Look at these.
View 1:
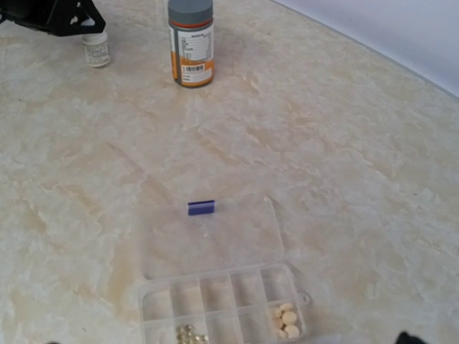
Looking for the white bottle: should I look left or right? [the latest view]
Left
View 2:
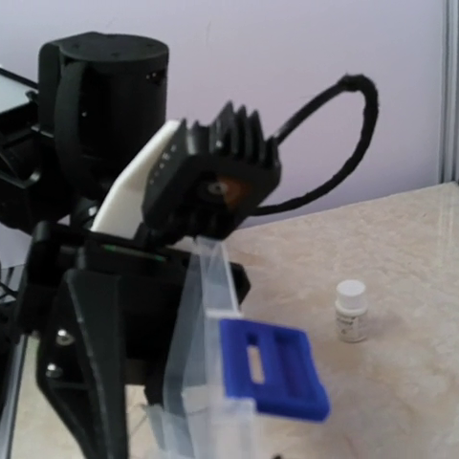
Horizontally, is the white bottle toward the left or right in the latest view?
Right
